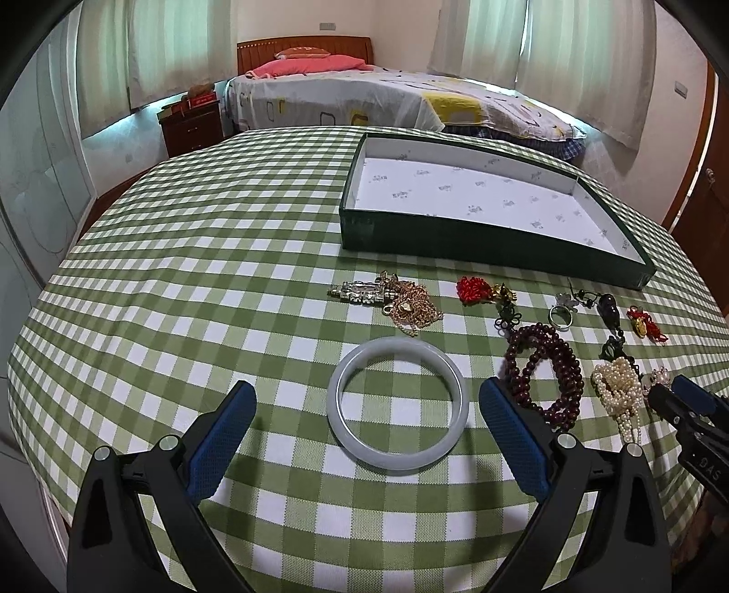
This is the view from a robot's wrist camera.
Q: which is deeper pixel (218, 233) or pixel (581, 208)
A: Pixel (581, 208), it's more distant.
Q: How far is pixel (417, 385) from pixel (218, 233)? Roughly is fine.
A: Estimated: 0.21 meters.
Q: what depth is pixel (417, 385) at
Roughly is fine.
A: Approximately 0.14 meters.
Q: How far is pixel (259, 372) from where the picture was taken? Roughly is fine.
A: Maybe 0.14 meters.
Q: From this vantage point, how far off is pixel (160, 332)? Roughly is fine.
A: 0.15 meters.
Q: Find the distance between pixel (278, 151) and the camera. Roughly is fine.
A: About 0.36 meters from the camera.
